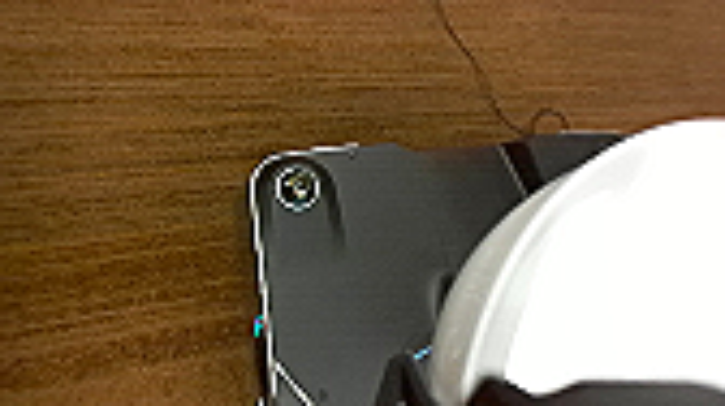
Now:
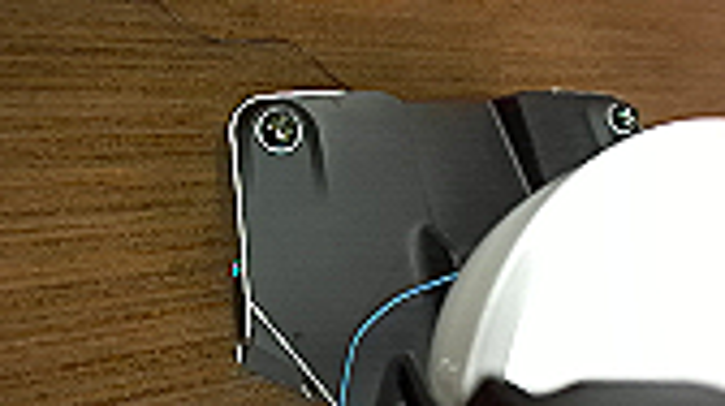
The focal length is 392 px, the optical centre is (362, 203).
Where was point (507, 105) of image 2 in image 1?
[515, 148]
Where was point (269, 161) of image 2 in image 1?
[287, 218]
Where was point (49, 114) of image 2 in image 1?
[80, 182]
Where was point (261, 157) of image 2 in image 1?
[280, 215]
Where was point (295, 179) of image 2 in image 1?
[314, 234]
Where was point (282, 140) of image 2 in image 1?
[299, 196]
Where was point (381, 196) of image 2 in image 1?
[399, 247]
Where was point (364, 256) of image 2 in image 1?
[385, 309]
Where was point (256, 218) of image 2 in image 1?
[277, 277]
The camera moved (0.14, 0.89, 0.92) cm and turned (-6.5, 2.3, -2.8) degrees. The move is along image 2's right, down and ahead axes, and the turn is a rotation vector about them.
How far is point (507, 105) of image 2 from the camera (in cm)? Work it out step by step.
Match in image 1: (515, 148)
Lens distortion: small
Without the rotation = (515, 148) rotated by (6.5, -2.3, 2.8) degrees = (504, 110)
Parallax in y = 110 − 105 = 5 px, too small to triangulate
Depth by eye ≈ 61.9 cm
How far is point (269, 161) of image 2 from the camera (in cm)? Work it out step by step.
Match in image 1: (287, 218)
Lens distortion: small
Without the rotation = (287, 218) rotated by (6.5, -2.3, 2.8) degrees = (271, 169)
Parallax in y = 169 − 161 = 8 px, too small to triangulate
Depth by eye ≈ 46.2 cm
